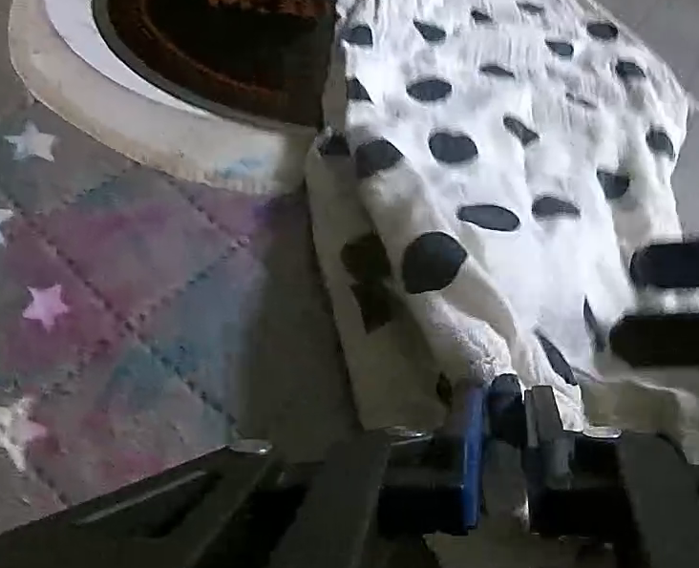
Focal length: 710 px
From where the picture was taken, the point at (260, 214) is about 0.254 meters away.
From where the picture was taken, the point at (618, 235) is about 0.280 meters away.
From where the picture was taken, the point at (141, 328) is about 0.209 meters away.
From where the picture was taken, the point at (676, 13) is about 0.540 meters away.
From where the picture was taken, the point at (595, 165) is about 0.307 meters away.
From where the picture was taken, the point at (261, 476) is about 0.096 meters away.
